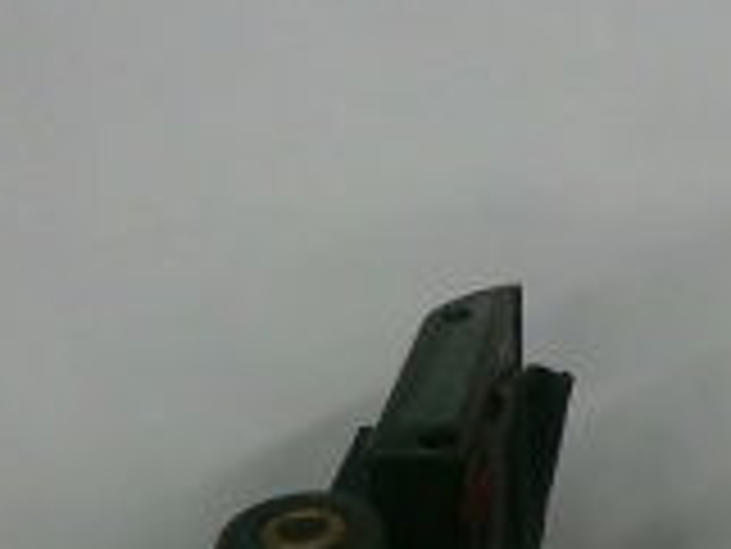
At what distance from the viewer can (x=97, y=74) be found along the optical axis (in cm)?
18.9

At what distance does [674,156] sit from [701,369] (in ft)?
0.132

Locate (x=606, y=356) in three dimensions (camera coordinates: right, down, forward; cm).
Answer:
(3.6, 1.2, 14.5)

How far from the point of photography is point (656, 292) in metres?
0.150

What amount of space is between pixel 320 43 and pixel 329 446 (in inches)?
3.06

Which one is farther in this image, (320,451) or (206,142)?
(206,142)

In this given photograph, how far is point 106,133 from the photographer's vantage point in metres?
0.182

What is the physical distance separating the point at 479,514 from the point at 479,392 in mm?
11

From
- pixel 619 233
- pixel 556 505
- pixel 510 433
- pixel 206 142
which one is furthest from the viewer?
pixel 206 142

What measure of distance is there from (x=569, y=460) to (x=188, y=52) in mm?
102

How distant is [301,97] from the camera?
0.180 metres

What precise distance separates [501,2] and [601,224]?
0.052 meters

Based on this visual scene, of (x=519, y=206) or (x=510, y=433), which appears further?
(x=519, y=206)

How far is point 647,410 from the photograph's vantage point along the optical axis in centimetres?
14.0

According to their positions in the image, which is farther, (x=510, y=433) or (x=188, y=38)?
(x=188, y=38)

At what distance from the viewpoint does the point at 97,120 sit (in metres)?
0.184

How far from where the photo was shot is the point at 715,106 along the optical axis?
16.6cm

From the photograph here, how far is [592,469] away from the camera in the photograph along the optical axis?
137mm

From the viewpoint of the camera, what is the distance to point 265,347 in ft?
0.511

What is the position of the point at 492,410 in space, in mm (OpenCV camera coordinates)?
(11, 12, 84)

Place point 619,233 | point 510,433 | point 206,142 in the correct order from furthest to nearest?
point 206,142 > point 619,233 > point 510,433

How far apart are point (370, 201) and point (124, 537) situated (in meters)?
0.063

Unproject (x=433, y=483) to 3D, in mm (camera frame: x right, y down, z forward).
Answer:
(5, 16, 74)
